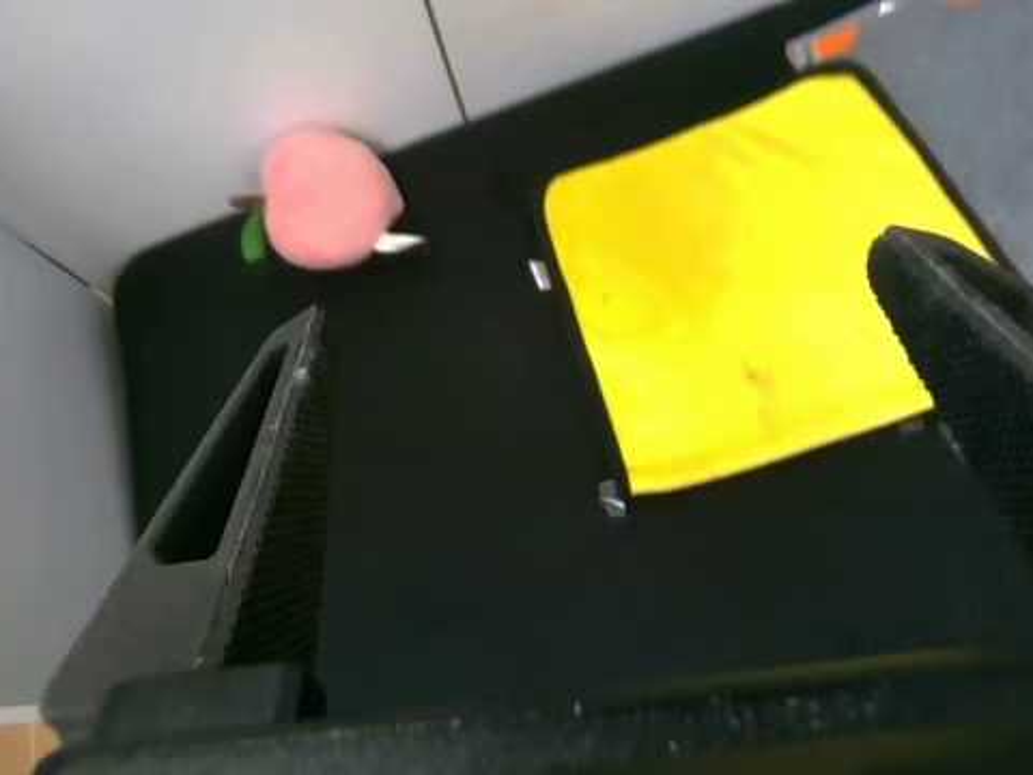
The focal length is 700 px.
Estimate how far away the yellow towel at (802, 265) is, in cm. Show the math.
Physical size ≈ 30.6 cm
Endpoints: (585, 340), (958, 212)
Apparent size = √((958 - 585)² + (340 - 212)²) = 394 px
Depth = focal length · physical size / apparent size = 700 · 30.6 / 394 = 54.4 cm
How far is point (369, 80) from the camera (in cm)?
55.4
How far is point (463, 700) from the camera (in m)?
0.44
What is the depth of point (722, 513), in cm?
47.4
